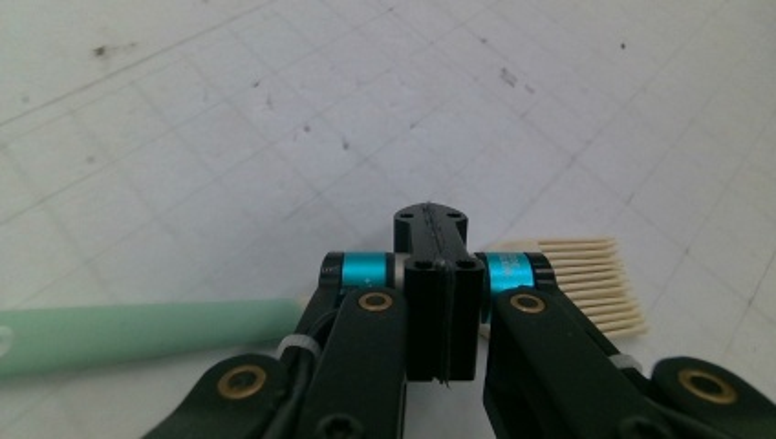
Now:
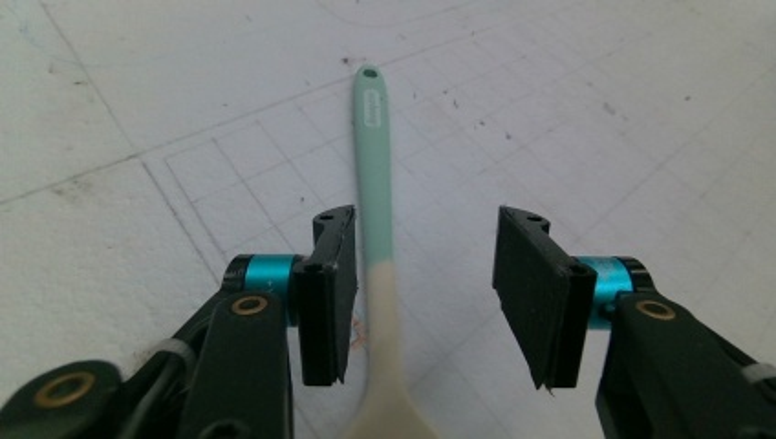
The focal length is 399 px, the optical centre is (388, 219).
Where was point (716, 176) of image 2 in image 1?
[651, 164]
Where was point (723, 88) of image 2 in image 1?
[673, 24]
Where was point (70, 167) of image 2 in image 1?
out of view
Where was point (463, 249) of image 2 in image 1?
hidden
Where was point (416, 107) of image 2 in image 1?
[204, 115]
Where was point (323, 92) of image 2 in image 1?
[50, 111]
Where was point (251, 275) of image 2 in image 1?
on the gripper
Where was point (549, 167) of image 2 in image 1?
[404, 188]
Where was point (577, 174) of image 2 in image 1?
[445, 194]
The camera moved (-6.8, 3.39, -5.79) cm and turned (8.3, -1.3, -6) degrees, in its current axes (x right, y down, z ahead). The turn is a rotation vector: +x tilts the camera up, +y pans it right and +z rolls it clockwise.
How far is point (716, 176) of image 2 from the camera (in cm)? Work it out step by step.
Match in image 1: (651, 164)
Lens distortion: small
With the camera's turn undone = (651, 164) rotated by (-8.3, 1.3, 6) degrees = (664, 250)
Disparity in y = 250 - 176 = 74 px
Pixels from centre = 250 - 219 = 31 px
Depth = (focal length × move down - pixels from centre × move ahead) / disparity = (399 × 3.39 - 31 × (-5.79)) / 74 = (1352.61 - (-179.49)) / 74 = 1532.1 / 74 = 20.7 cm
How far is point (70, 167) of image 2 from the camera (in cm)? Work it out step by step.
Match in image 1: out of view, so can't triangulate
Depth ≈ 14.2 cm
